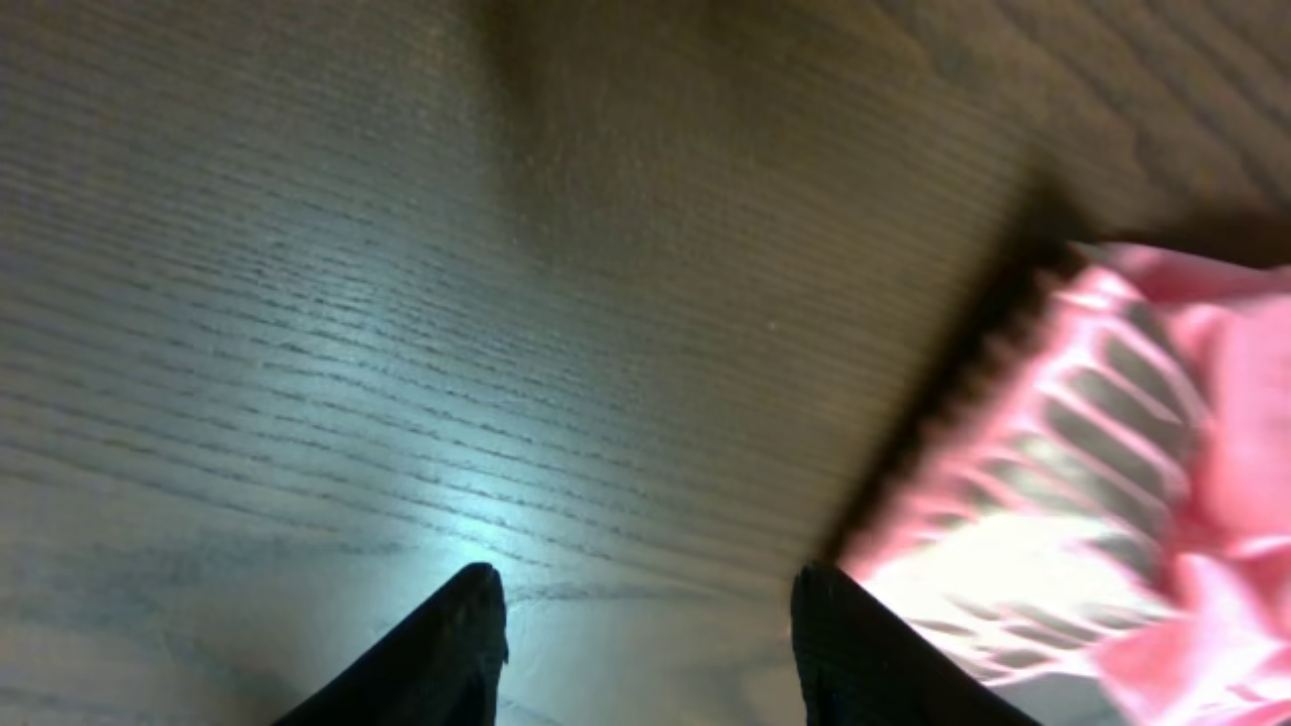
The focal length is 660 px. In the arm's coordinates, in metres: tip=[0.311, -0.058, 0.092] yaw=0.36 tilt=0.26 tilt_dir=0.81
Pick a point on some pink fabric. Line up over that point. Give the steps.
Pink fabric: at (1195, 672)
Spot straight below the gripper: (567, 362)
Gap right in the picture ~ 0.208 m
Gap up in the picture ~ -0.111 m
Picture right, in the arm's axes = (cos(yaw), sin(yaw)) = (cos(0.36), sin(0.36)) = (0.936, 0.352)
Picture up, in the arm's axes = (-sin(yaw), cos(yaw)) = (-0.352, 0.936)
Move = gap right * picture right + gap up * picture up = 0.208 * (0.936, 0.352) + (-0.111) * (-0.352, 0.936) = (0.234, -0.031) m
Goal = tip + move = (0.311, -0.058) + (0.234, -0.031) = (0.545, -0.089) m
Length of the move = sqrt(0.234**2 + (-0.031)**2) = 0.236 m
Lined up already (within 0.02 m)? 0.236 >= 0.02, so no
